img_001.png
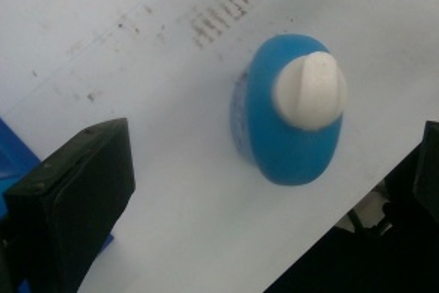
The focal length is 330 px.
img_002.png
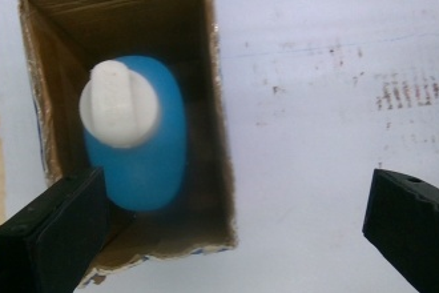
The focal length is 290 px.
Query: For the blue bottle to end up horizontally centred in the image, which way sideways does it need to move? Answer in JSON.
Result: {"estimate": "right"}
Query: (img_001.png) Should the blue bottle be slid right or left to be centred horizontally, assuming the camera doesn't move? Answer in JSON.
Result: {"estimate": "left"}
